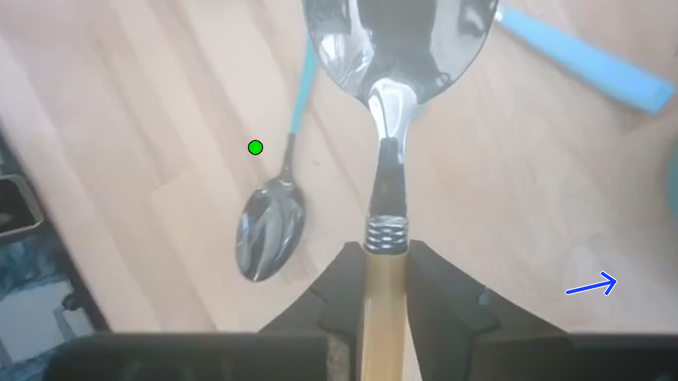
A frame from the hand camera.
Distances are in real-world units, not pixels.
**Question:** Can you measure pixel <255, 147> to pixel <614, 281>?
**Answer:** ~223 mm

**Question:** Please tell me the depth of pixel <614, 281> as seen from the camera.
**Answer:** ~199 mm

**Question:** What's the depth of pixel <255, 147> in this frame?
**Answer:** ~242 mm

